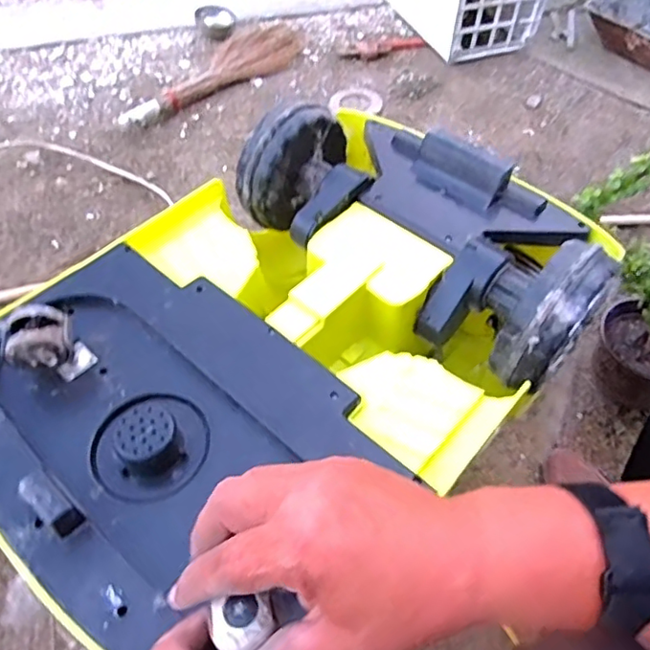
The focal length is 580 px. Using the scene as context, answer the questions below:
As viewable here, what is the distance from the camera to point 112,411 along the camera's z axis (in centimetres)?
53.9

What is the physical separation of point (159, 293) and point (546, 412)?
67.7 centimetres

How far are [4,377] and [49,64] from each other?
139.6 cm

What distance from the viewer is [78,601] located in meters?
0.43

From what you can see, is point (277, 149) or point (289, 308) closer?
point (289, 308)

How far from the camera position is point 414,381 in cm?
54.7

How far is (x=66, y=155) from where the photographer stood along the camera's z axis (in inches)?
53.72

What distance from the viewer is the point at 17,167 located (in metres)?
1.34

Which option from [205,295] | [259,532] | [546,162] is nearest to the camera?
[259,532]

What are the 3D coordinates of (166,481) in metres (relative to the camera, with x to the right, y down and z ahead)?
(-0.139, 0.136, 0.509)

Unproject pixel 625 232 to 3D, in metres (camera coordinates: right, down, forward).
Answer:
(0.694, -0.214, 1.312)

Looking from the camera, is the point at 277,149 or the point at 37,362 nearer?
the point at 37,362

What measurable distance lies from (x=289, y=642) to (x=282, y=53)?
1.67 m

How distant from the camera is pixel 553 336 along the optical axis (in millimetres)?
536

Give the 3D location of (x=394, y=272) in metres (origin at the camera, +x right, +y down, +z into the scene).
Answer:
(0.079, -0.059, 0.645)

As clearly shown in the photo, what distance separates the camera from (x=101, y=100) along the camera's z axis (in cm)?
150.8

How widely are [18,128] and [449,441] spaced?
1395 millimetres

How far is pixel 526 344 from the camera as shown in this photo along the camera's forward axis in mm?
552

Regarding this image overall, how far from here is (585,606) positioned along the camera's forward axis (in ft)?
0.82

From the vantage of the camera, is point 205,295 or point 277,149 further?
point 277,149

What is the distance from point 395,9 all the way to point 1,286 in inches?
56.82

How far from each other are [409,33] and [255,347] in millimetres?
1569

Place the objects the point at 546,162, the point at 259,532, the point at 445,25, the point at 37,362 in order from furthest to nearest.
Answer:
the point at 445,25 → the point at 546,162 → the point at 37,362 → the point at 259,532
